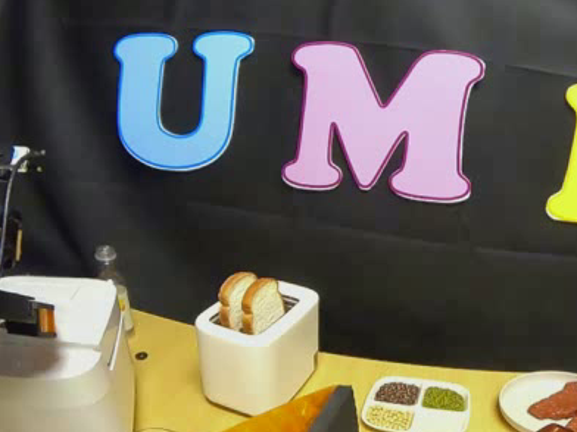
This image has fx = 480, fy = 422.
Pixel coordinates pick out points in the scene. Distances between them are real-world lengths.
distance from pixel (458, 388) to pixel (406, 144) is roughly 48.2 cm
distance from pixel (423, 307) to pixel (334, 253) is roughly 20.4 cm
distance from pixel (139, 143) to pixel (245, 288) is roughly 47.9 cm
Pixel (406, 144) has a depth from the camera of 80.3 cm.
